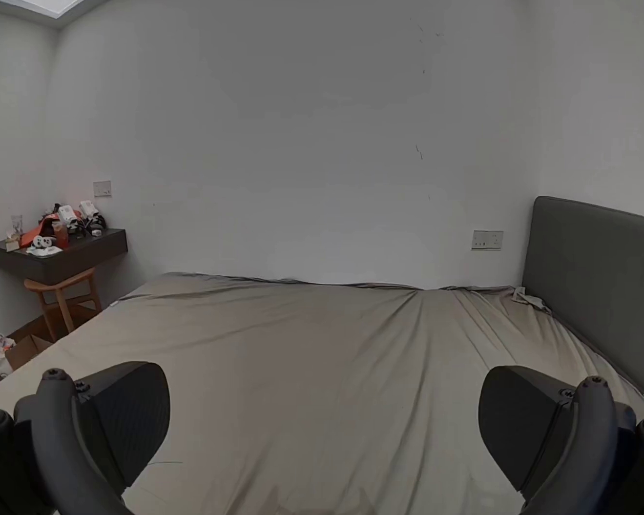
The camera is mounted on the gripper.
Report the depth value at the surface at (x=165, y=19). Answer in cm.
100.1
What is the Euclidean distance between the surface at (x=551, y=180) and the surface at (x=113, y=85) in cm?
248.7
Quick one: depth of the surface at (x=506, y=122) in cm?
105.5
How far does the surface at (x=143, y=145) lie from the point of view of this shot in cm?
124.0
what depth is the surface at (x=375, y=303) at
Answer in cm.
118.7
